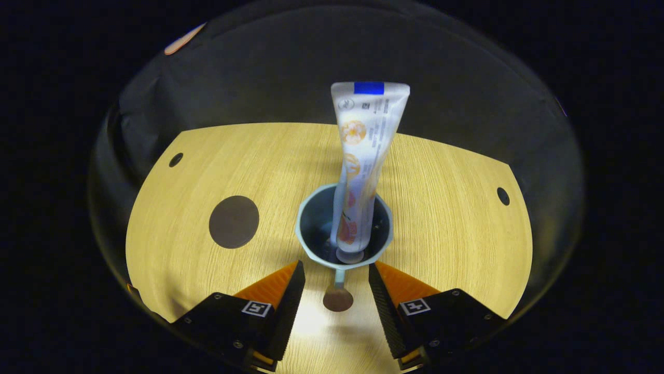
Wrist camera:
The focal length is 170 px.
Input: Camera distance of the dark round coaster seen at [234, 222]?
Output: The dark round coaster seen at [234, 222] appears at a camera distance of 0.225 m.
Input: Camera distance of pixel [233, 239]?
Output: Pixel [233, 239] appears at a camera distance of 0.210 m.
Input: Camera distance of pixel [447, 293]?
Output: Pixel [447, 293] appears at a camera distance of 0.064 m.
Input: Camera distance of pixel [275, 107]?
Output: Pixel [275, 107] appears at a camera distance of 0.300 m.
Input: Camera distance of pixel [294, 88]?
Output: Pixel [294, 88] appears at a camera distance of 0.246 m.
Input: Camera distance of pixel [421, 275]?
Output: Pixel [421, 275] appears at a camera distance of 0.191 m.
